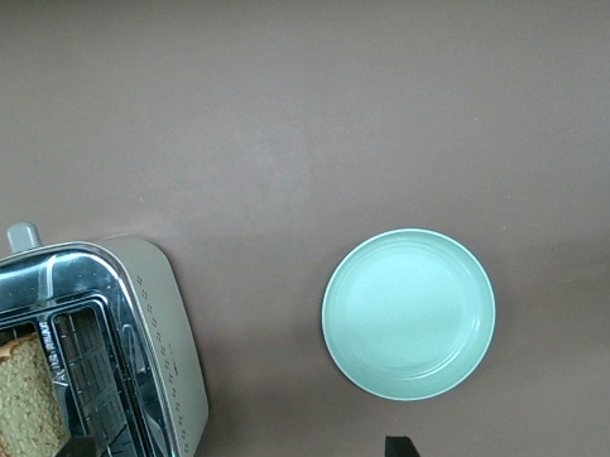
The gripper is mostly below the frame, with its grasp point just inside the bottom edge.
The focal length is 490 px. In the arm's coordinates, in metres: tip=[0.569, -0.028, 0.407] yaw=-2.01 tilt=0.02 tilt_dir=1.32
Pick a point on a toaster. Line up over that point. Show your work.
Toaster: pixel (101, 306)
Spot straight below the gripper: (272, 282)
Error right in the image ≈ -0.134 m
Error up in the image ≈ 0.008 m (measured parallel to the ground, though from here the point appears below the landing spot)
Image right, in the arm's axes = (cos(yaw), sin(yaw)) = (cos(-2.01), sin(-2.01)) = (-0.425, -0.905)
Image up, in the arm's axes = (-sin(yaw), cos(yaw)) = (0.905, -0.425)
Move = error right × image right + error up × image up = -0.134 × (-0.425, -0.905) + 0.008 × (0.905, -0.425) = (0.064, 0.118) m
New position = tip + move = (0.569, -0.028) + (0.064, 0.118) = (0.633, 0.090) m
Length of the move = √(0.064² + 0.118²) = 0.134 m
Lined up already (within 0.02 m)? 0.134 ≥ 0.02, so no
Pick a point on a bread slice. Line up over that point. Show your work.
Bread slice: pixel (20, 432)
Spot straight below the gripper: (272, 282)
Error right in the image ≈ -0.194 m
Error up in the image ≈ -0.087 m
Image right, in the arm's axes = (cos(yaw), sin(yaw)) = (cos(-2.01), sin(-2.01)) = (-0.425, -0.905)
Image up, in the arm's axes = (-sin(yaw), cos(yaw)) = (0.905, -0.425)
Move = error right × image right + error up × image up = -0.194 × (-0.425, -0.905) + (-0.087) × (0.905, -0.425) = (0.004, 0.213) m
New position = tip + move = (0.569, -0.028) + (0.004, 0.213) = (0.573, 0.185) m
Length of the move = √(0.004² + 0.213²) = 0.213 m
Lined up already (within 0.02 m)? 0.213 ≥ 0.02, so no
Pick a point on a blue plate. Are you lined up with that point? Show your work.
Blue plate: pixel (408, 306)
Spot straight below the gripper: (272, 282)
Error right in the image ≈ 0.159 m
Error up in the image ≈ -0.030 m
Image right, in the arm's axes = (cos(yaw), sin(yaw)) = (cos(-2.01), sin(-2.01)) = (-0.425, -0.905)
Image up, in the arm's axes = (-sin(yaw), cos(yaw)) = (0.905, -0.425)
Move = error right × image right + error up × image up = 0.159 × (-0.425, -0.905) + (-0.030) × (0.905, -0.425) = (-0.095, -0.131) m
New position = tip + move = (0.569, -0.028) + (-0.095, -0.131) = (0.474, -0.159) m
Length of the move = √((-0.095)² + (-0.131)²) = 0.162 m
Lined up (within 0.02 m)? 0.162 ≥ 0.02, so no
